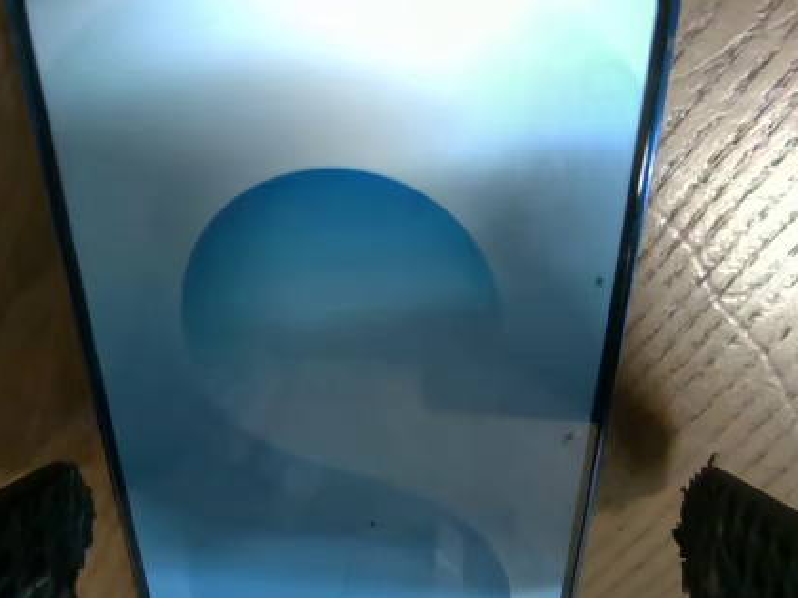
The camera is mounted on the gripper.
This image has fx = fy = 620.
> What's the distance from the claw tips to the phone near column 345, row 115 (centimetres)?
approximately 5.8 cm
